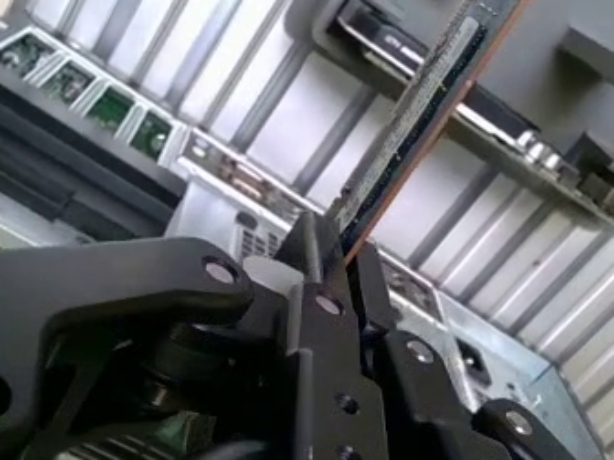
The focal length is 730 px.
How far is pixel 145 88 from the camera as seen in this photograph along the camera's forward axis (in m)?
0.357

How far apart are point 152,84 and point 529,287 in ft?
0.770

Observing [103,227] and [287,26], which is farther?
[287,26]

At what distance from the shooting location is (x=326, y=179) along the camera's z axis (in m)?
0.381

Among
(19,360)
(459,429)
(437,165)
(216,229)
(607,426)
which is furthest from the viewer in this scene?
(607,426)

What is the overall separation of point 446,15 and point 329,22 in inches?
2.65

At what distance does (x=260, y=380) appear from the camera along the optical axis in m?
0.107

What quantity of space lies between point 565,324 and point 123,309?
1.259 feet

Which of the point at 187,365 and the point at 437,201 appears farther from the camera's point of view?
the point at 437,201

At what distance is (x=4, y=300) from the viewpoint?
3.07 inches

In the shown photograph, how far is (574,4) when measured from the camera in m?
0.342

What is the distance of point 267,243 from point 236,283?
0.650 feet

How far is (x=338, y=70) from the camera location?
35.7 cm

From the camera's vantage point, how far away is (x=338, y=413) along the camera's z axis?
8.8cm

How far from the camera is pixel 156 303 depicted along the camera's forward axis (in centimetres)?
9.3

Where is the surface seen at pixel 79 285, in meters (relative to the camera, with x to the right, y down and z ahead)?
(-0.028, 0.007, 0.087)

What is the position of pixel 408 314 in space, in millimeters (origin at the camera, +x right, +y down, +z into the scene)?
(49, 41, 345)

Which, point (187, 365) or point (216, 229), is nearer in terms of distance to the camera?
point (187, 365)

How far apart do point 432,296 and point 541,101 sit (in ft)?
0.369

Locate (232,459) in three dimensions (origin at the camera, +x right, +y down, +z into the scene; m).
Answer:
(-0.008, 0.026, 0.081)

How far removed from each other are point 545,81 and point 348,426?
30.8cm

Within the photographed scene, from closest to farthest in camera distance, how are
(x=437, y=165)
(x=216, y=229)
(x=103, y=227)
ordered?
(x=103, y=227)
(x=216, y=229)
(x=437, y=165)

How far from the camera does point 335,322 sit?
11.2 centimetres
